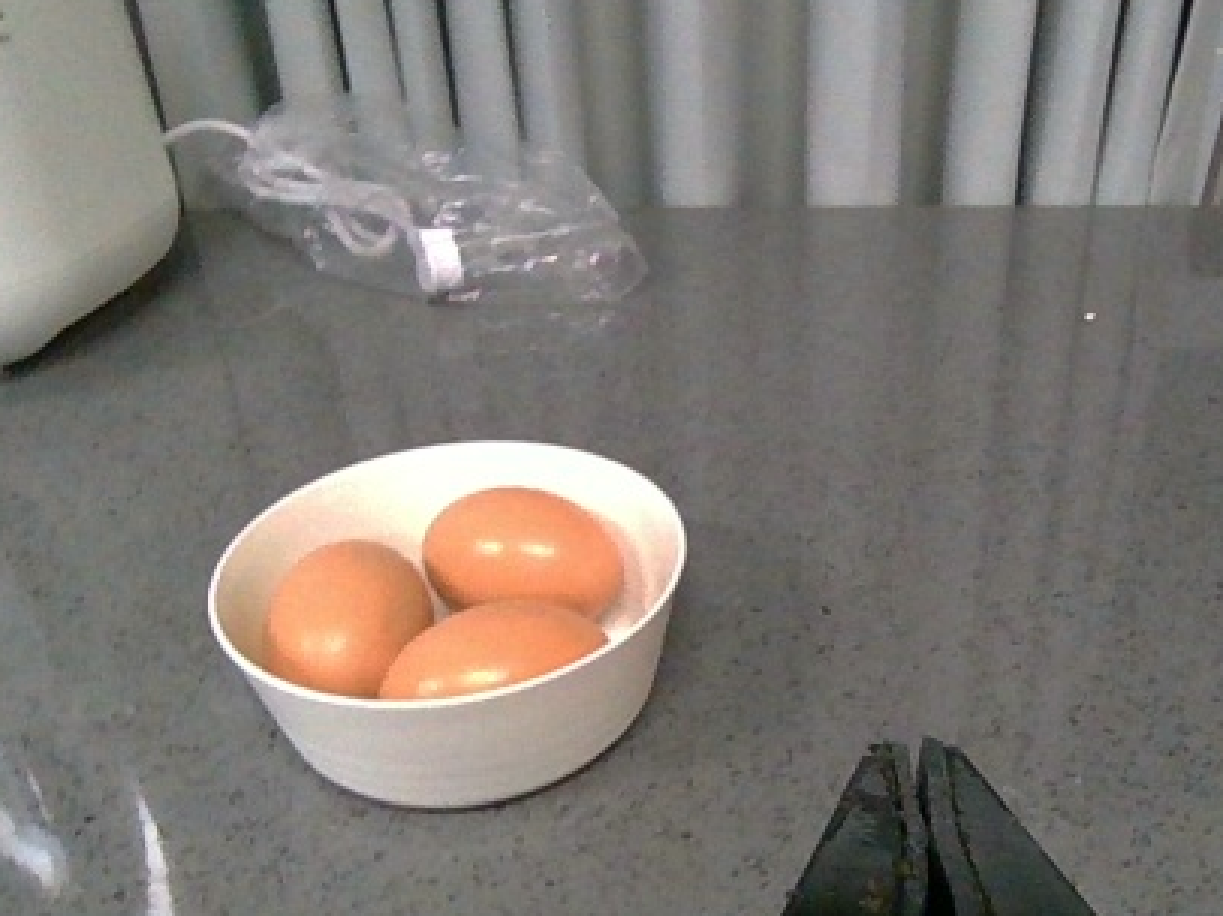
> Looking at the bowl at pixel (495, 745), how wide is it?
0.111 metres
